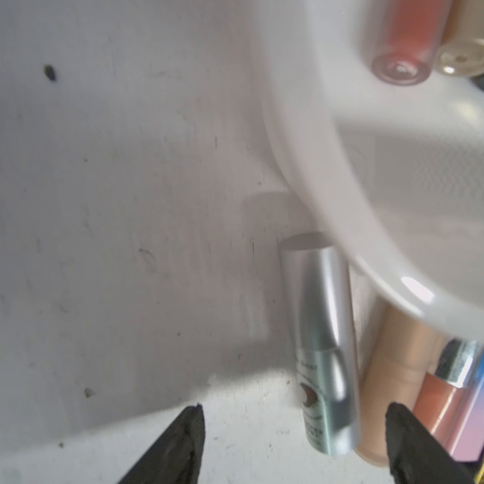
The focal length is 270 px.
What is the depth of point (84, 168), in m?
0.085
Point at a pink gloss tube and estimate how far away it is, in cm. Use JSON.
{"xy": [418, 12], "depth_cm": 8.5}
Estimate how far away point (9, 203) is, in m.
0.083
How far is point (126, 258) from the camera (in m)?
0.093
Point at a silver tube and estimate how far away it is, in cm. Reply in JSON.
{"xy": [313, 264], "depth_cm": 8.7}
